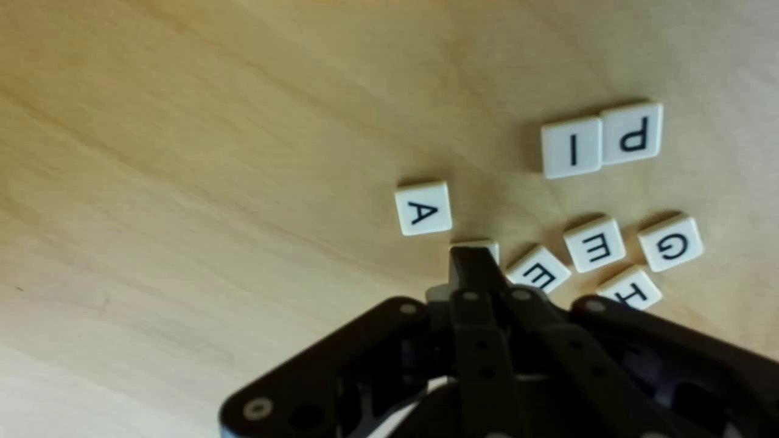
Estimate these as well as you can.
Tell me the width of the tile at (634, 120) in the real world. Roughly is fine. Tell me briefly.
The tile at (634, 120) is roughly 2 centimeters across.
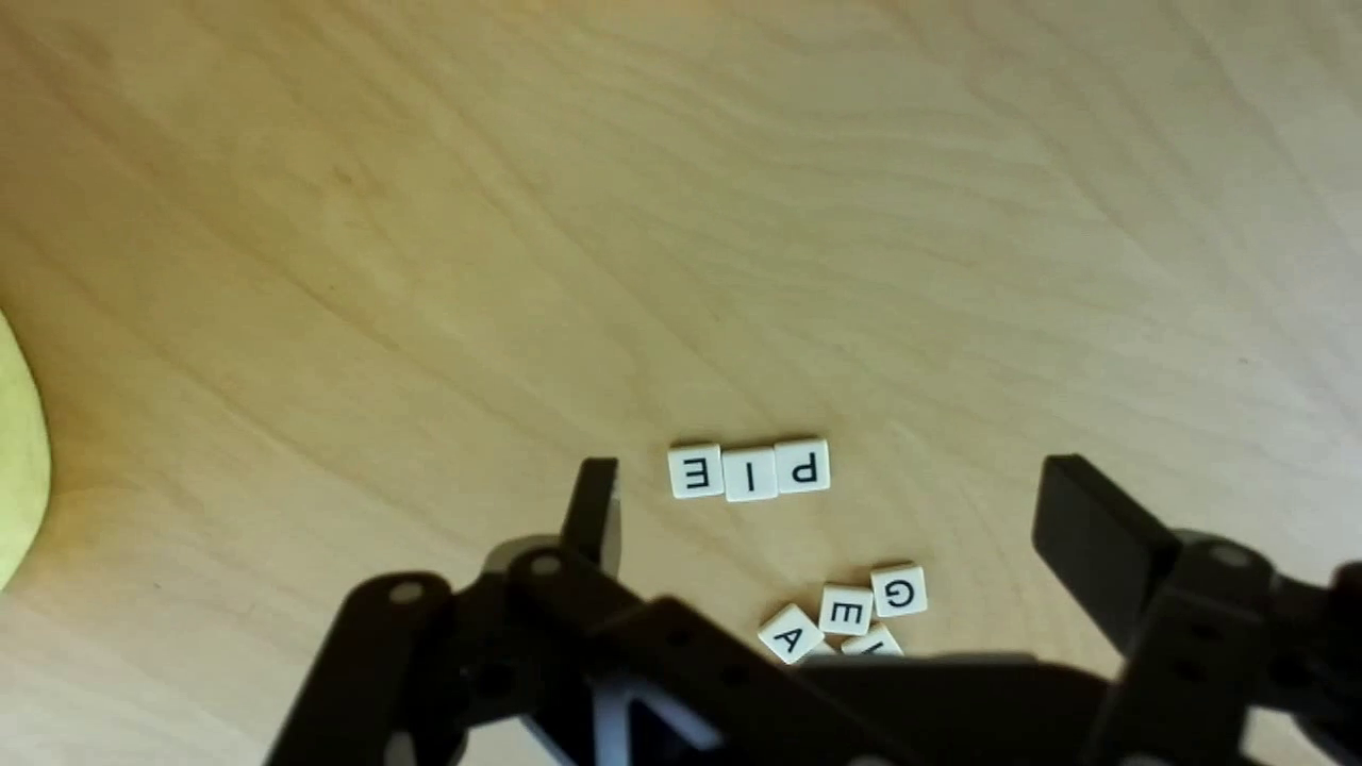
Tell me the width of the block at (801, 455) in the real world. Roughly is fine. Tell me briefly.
The block at (801, 455) is roughly 2 centimeters across.
